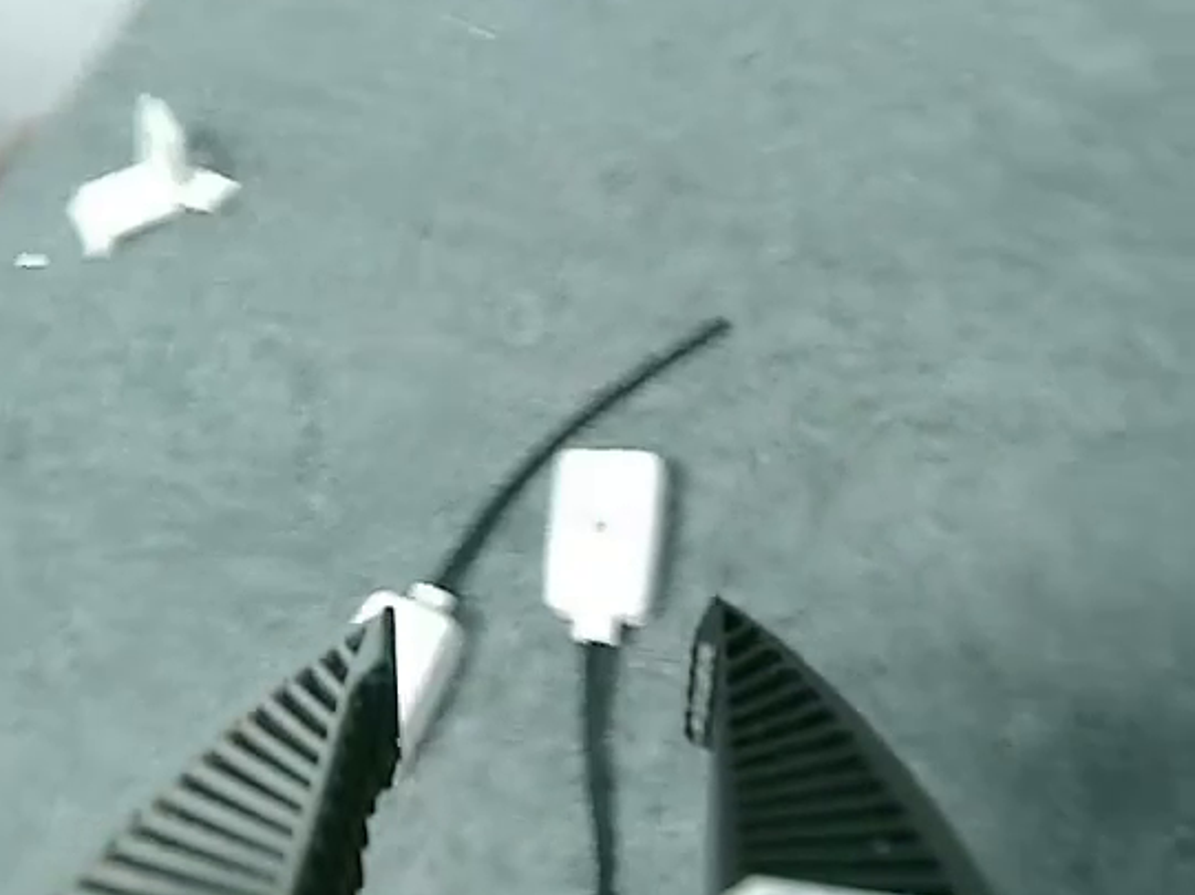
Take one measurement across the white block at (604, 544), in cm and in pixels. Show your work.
Physical size ≈ 5.5 cm
Edge pixels: (598, 641), (610, 449)
Size in the image = √((610 - 598)² + (641 - 449)²) = 192 px
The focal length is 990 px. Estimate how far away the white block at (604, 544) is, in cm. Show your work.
Distance = focal length · physical size / size in the image = 990 · 5.5 / 192 = 28.4 cm
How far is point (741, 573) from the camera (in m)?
0.287
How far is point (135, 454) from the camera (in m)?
0.364
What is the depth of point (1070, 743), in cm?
24.7
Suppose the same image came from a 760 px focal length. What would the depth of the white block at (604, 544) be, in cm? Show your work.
Distance = focal length · physical size / size in the image = 760 · 5.5 / 192 = 21.8 cm
